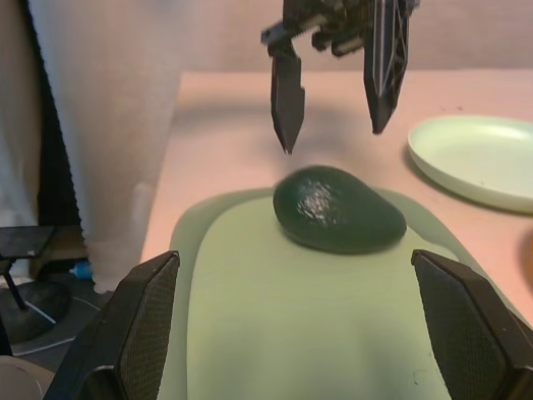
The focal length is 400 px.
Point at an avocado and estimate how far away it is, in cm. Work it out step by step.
Pixel: (337, 209)
Edge pixels: (274, 196), (406, 229)
Apparent size = sqrt((406 - 274)^2 + (229 - 196)^2) = 136 px
Actual size: about 9.6 cm
Depth = focal length * actual size / apparent size = 400 * 9.6 / 136 = 28.2 cm
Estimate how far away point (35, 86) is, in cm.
88.1
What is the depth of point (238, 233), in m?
0.30
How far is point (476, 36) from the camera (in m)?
0.76
